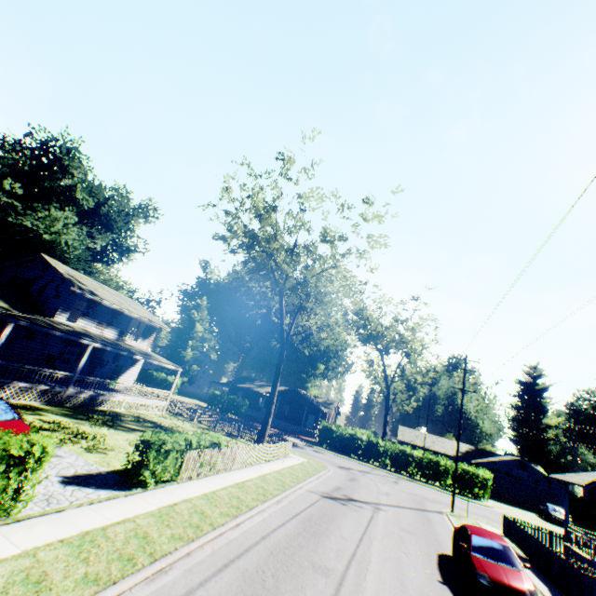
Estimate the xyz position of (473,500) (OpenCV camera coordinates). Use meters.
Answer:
(18.18, 20.97, 30.86)

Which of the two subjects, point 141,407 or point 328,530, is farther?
point 141,407

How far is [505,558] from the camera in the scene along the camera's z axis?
10.7m

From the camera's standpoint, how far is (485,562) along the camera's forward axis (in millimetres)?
10367

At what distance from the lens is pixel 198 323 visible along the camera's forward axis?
57.0 m

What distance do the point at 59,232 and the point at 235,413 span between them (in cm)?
3236

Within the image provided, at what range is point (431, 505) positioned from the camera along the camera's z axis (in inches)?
899

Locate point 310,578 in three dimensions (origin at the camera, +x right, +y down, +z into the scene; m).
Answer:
(0.35, 7.82, 8.30)

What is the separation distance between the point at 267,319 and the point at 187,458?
2505 inches

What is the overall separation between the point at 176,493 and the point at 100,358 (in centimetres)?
2097

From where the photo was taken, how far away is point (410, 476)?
35.2m

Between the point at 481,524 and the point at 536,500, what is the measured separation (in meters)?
27.8

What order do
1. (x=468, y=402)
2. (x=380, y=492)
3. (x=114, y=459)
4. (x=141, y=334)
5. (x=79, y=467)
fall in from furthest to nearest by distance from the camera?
(x=468, y=402), (x=141, y=334), (x=380, y=492), (x=114, y=459), (x=79, y=467)

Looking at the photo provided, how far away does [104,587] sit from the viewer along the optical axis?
578cm

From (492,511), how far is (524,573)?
23203mm

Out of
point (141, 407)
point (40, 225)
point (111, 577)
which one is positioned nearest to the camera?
point (111, 577)

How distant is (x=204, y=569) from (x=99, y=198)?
5059 cm

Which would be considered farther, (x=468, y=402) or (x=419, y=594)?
(x=468, y=402)

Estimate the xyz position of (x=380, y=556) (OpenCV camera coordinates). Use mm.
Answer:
(3064, 9607, 11078)

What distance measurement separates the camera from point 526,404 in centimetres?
5681

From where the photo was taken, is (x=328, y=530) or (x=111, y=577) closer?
(x=111, y=577)

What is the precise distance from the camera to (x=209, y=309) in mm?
77750

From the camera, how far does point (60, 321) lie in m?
23.2
